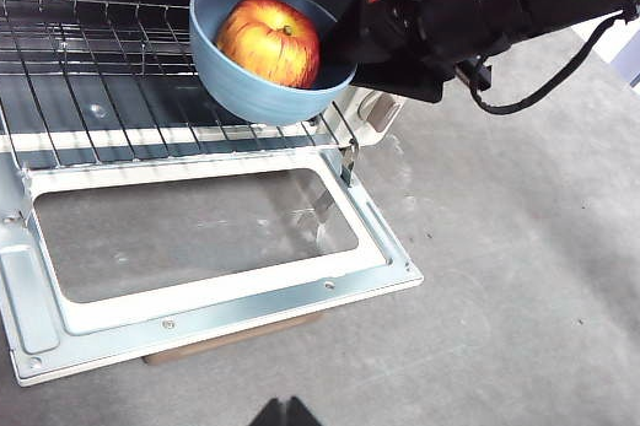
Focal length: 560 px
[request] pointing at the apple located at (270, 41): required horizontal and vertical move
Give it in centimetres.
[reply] Left by 1.1 centimetres, up by 8.8 centimetres
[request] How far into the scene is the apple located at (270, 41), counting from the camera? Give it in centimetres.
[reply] Roughly 36.1 centimetres
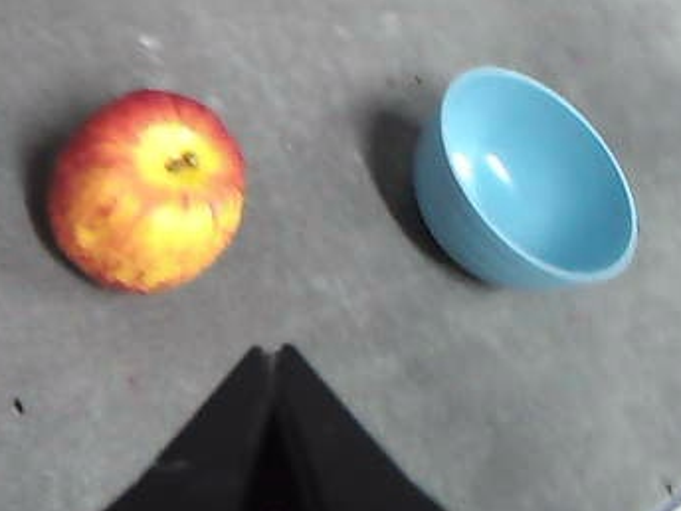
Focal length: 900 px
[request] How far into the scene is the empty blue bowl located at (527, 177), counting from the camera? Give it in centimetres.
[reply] Roughly 50.4 centimetres
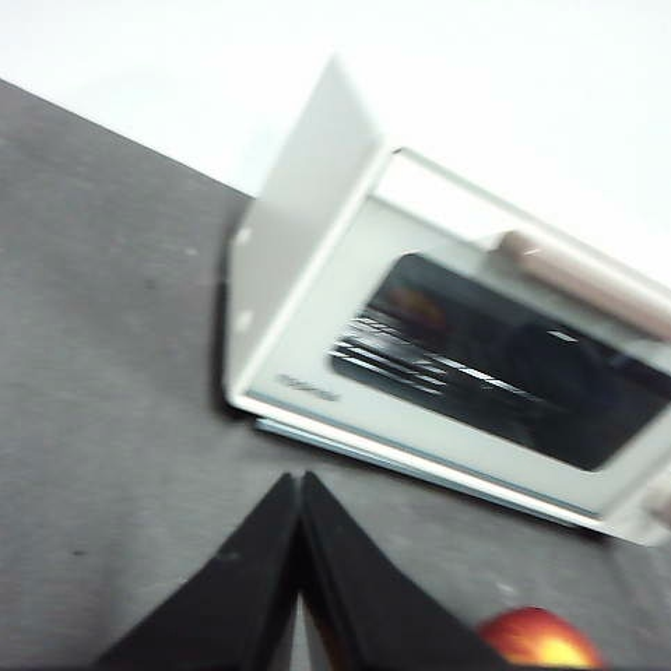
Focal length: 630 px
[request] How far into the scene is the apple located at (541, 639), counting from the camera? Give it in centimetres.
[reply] Roughly 30.1 centimetres
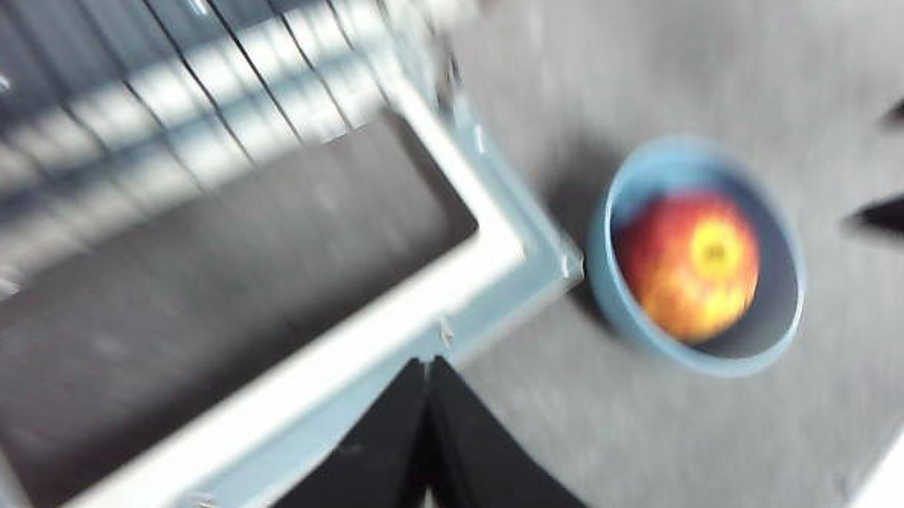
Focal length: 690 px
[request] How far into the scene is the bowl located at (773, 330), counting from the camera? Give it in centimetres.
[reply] Roughly 37.1 centimetres
